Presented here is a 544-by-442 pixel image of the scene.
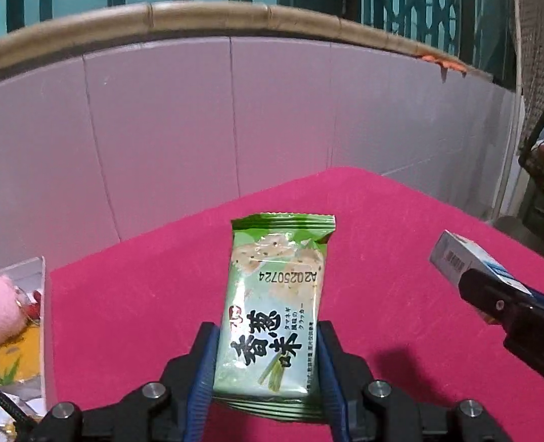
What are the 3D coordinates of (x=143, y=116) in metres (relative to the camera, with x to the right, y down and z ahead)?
(-0.157, -0.132, 0.349)

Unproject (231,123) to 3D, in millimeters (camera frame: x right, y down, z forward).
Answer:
(-57, -141, 430)

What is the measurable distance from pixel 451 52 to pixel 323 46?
4.024 feet

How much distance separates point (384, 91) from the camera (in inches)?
24.14

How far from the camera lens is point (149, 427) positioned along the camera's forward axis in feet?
0.20

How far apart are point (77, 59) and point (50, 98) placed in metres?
0.05

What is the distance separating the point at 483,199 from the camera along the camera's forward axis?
1.55 metres

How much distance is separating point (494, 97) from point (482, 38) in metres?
0.63

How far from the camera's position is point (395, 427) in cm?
5.8

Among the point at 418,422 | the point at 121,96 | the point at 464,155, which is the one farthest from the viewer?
the point at 464,155

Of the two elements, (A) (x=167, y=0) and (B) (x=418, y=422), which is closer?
(B) (x=418, y=422)

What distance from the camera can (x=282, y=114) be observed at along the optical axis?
47.8cm

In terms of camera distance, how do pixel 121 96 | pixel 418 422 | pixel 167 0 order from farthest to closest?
pixel 167 0
pixel 121 96
pixel 418 422

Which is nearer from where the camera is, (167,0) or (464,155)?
(167,0)

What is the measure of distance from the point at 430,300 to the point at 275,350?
248 mm

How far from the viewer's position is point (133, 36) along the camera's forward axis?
33.1 centimetres

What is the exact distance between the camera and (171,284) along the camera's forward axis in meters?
0.32

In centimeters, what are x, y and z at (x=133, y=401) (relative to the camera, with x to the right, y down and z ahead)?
(-3.7, 4.7, 6.7)

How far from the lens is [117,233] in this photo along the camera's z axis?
38.2cm

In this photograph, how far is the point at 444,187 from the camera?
103.4cm

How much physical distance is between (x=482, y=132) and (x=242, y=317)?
1489 millimetres

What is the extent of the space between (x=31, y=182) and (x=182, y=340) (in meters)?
0.26

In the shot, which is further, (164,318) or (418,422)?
(164,318)
